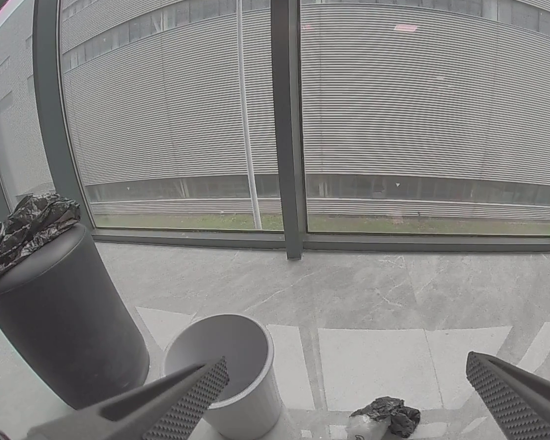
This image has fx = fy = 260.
Could you estimate how far point column 340, row 386 is from the camera, in cm? Reply in plain English. Roughly 57.8 centimetres.
How far is point column 239, row 292 from me, looking through this camera, in cm? Reply in plain English. The camera is 97.9 centimetres from point column 239, row 292.
What's the distance from my viewpoint to point column 395, row 163, in cm? Reply in plain English. Point column 395, row 163 sits about 97.8 centimetres away.
Which is the more distant of point column 308, row 258 and point column 378, row 327? Reply in plain English. Point column 308, row 258 is further away.
dist point column 238, row 300 to point column 378, row 327, in cm? Reply in plain English. Around 50.9 centimetres, point to point.
How far does point column 148, row 45 lie from the point of view of this shot, in cm? Reply in plain English. I'd estimate 103.7 centimetres.
